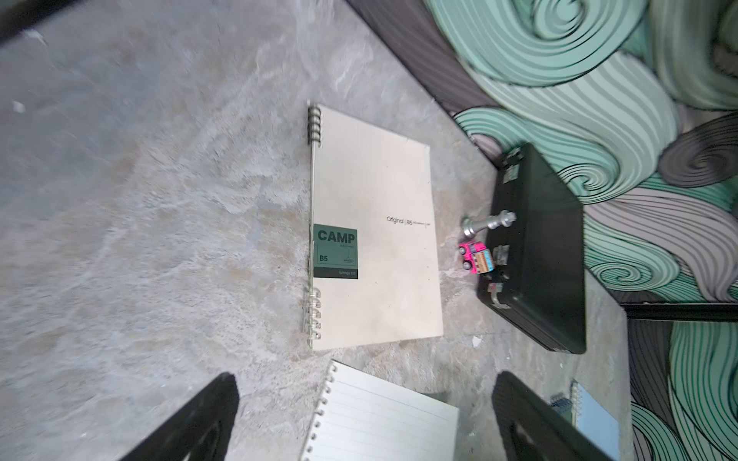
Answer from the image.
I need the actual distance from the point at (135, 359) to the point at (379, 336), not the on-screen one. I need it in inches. 8.7 inches
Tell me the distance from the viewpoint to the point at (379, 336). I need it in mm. 304 millimeters
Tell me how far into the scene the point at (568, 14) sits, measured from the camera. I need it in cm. 33.6 centimeters
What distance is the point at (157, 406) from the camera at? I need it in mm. 197 millimeters
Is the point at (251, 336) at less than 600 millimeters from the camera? yep
